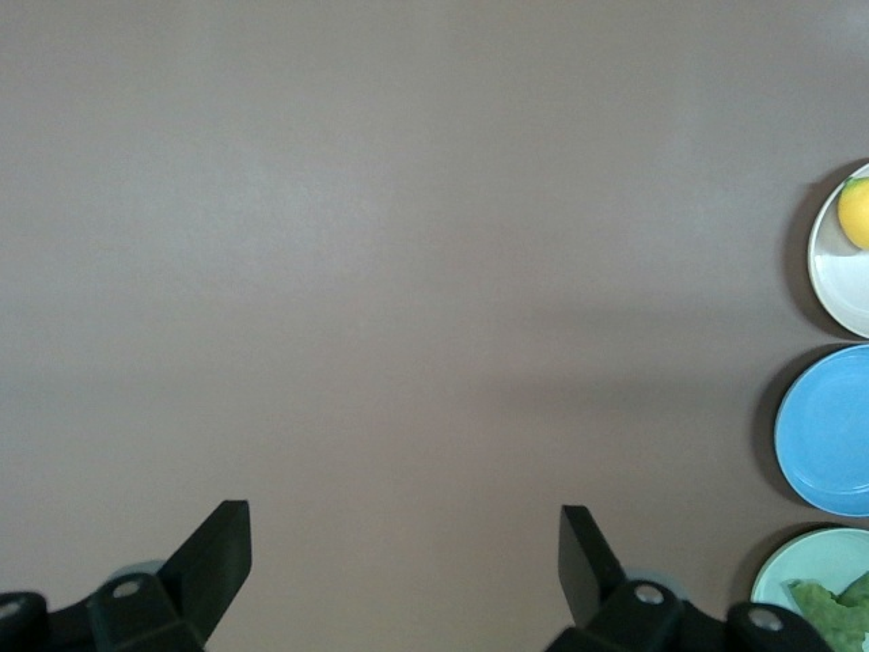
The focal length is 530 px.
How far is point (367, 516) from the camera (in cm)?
60.6
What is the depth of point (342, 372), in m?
0.584
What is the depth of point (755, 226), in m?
0.564
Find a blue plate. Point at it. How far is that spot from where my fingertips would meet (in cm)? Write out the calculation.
Where the fingertips would meet: pixel (405, 530), depth ≈ 16.4 cm
Blue plate: pixel (822, 424), depth ≈ 58.3 cm
Ahead = object depth - fingertip depth = 58.3 - 16.4 = 41.9 cm
Right of the fingertips ≈ 43.9 cm
Down from the fingertips ≈ 4.1 cm
Distance = √(ahead² + right² + down²) = √(41.9² + 43.9² + 4.1²) = 60.8 cm
